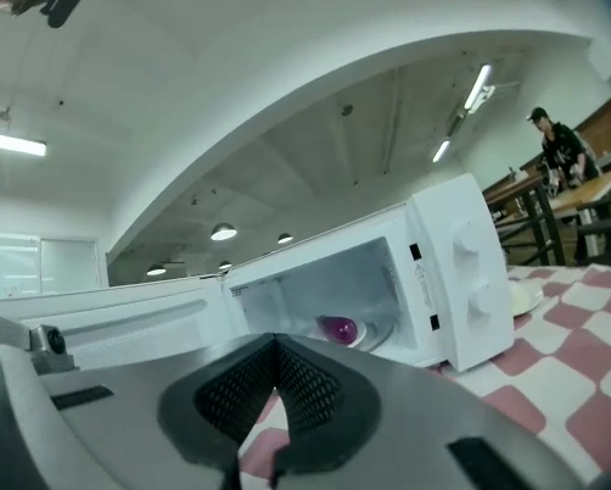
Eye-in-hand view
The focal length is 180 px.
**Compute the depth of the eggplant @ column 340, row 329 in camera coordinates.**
12 in.

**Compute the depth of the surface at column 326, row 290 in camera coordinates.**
21 in.

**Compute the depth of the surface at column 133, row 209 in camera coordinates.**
64 in.

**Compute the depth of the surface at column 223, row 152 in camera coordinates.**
56 in.

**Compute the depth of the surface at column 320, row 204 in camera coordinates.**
206 in.

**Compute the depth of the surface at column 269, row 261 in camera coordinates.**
12 in.

